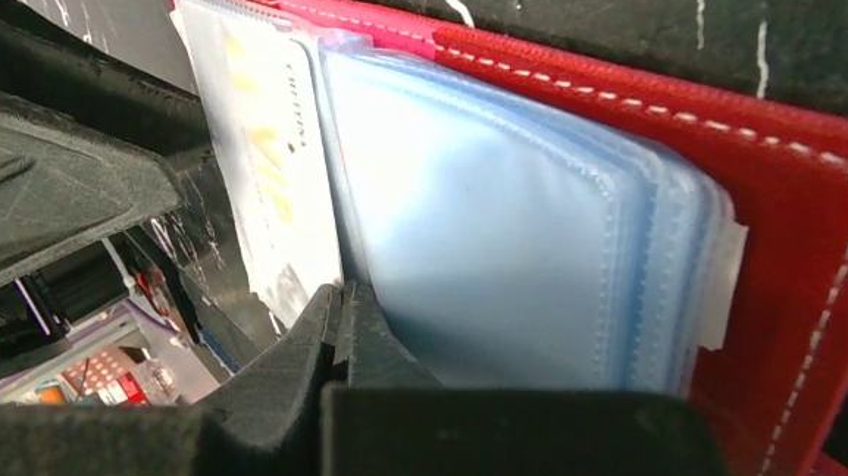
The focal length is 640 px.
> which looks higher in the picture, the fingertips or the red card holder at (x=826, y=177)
the red card holder at (x=826, y=177)
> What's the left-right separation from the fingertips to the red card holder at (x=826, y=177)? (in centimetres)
4.8 cm to the right
